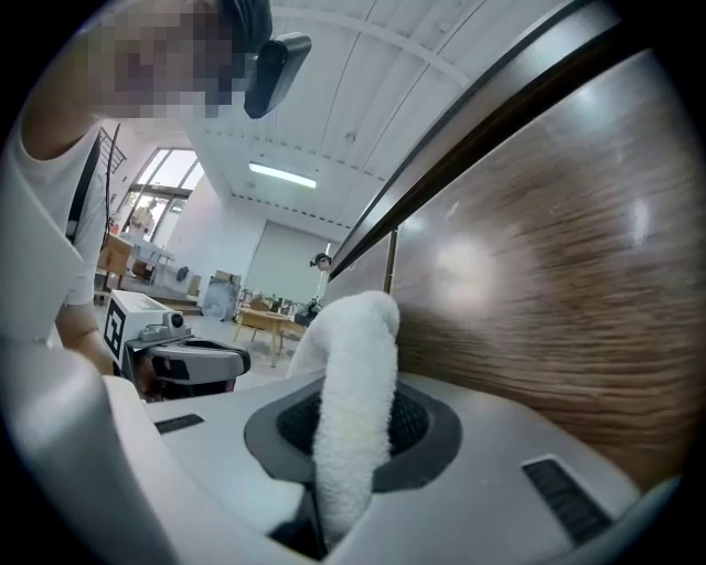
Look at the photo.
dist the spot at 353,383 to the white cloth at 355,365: 0.008 m.
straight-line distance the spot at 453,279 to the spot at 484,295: 0.024 m.
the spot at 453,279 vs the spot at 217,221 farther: The spot at 217,221.
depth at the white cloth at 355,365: 0.071 m.
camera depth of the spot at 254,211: 3.808 m.
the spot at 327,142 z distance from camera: 2.124 m.
